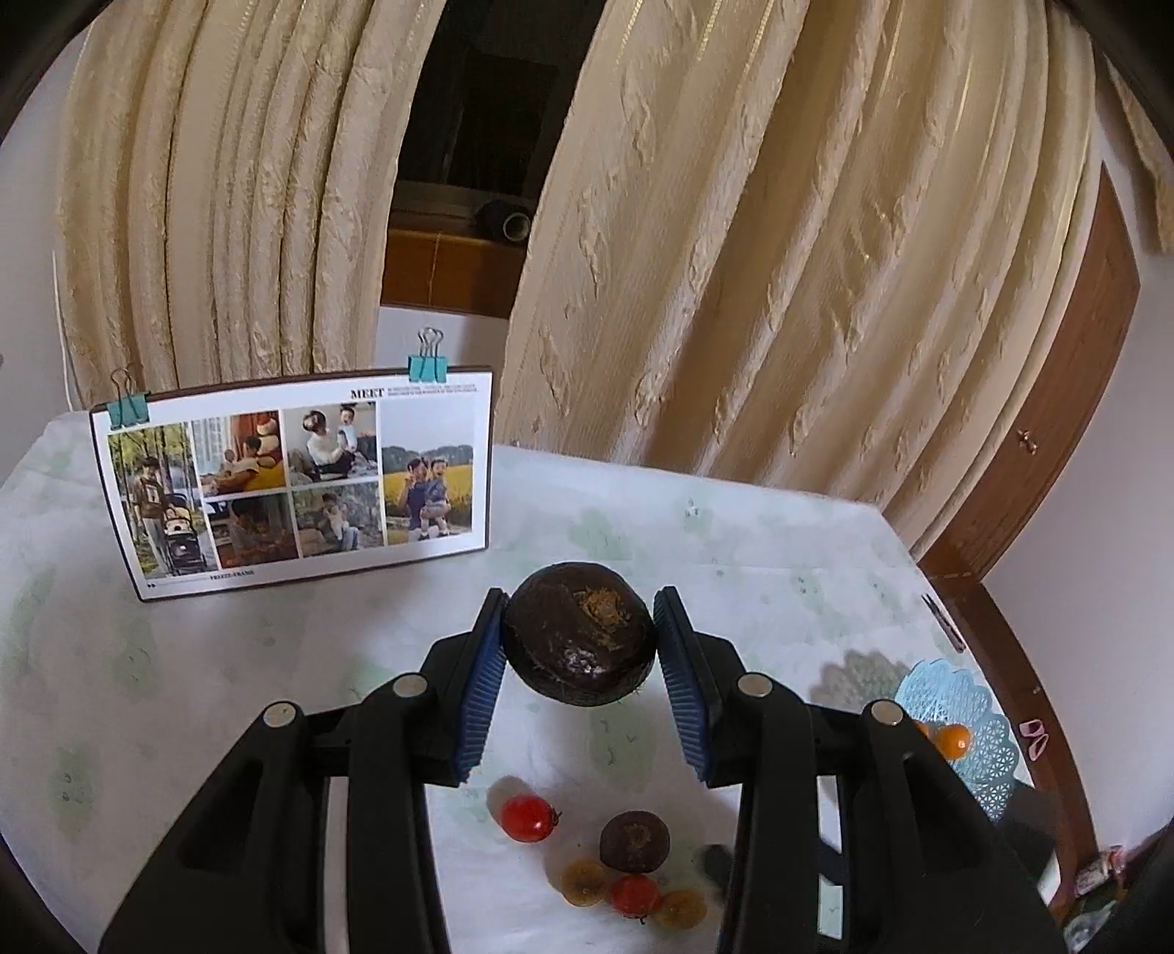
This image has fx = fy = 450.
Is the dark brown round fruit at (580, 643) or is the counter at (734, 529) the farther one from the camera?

the counter

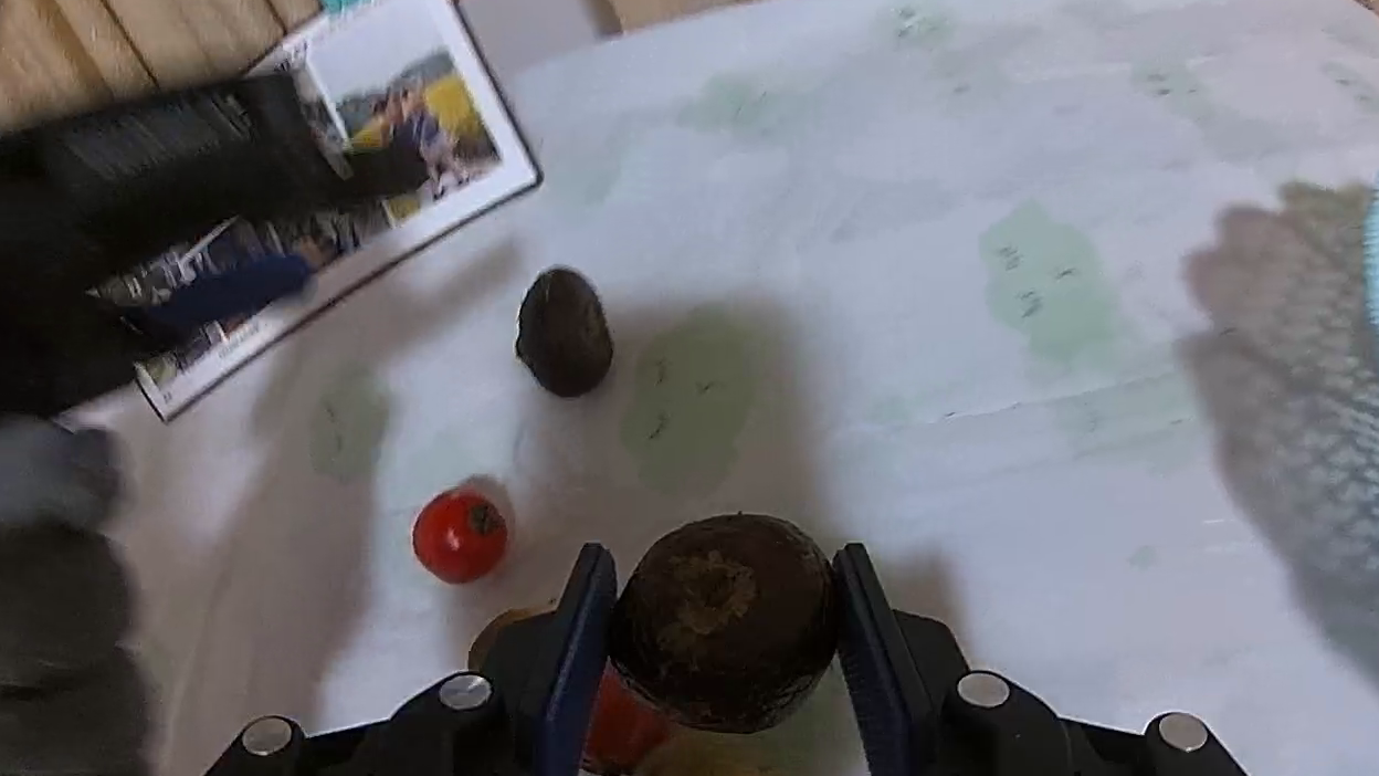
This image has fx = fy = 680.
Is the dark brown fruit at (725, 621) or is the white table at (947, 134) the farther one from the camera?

the white table

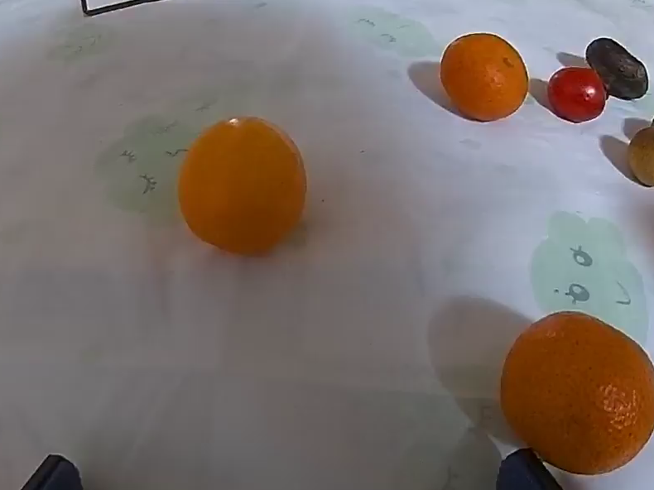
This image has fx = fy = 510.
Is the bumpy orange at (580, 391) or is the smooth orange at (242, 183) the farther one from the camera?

the smooth orange

